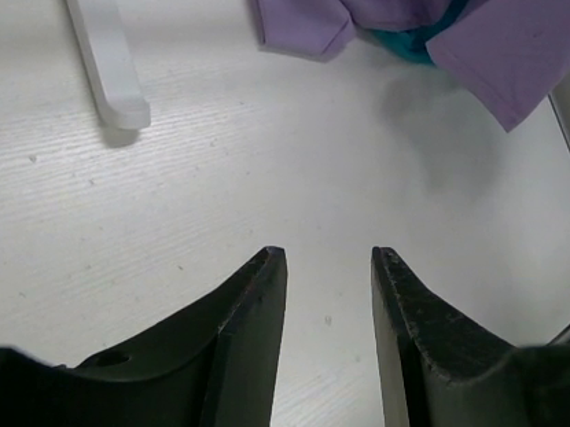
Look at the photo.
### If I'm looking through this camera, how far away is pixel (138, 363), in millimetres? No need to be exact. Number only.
73

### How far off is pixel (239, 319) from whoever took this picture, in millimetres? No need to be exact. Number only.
95

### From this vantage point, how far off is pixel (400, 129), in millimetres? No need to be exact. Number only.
571

